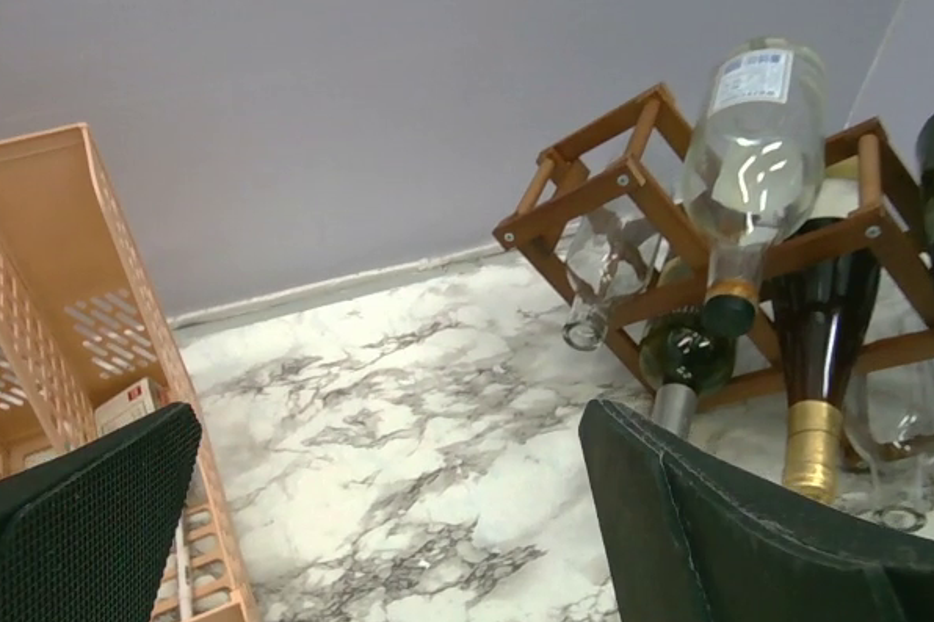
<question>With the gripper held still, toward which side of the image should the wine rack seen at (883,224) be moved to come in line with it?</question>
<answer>left</answer>
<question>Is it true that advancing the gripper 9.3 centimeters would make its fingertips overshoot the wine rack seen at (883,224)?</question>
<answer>no</answer>
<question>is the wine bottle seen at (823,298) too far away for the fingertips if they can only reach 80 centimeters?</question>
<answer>no</answer>
